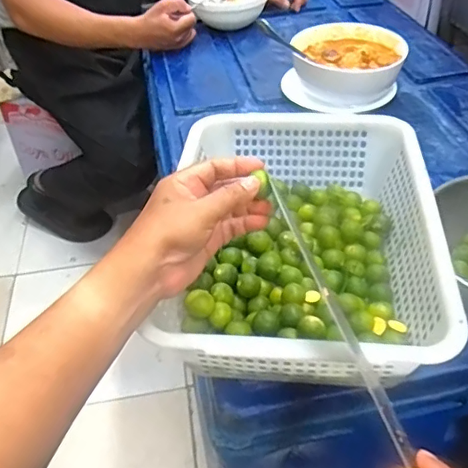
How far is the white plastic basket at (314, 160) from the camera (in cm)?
56.0
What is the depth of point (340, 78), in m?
0.872
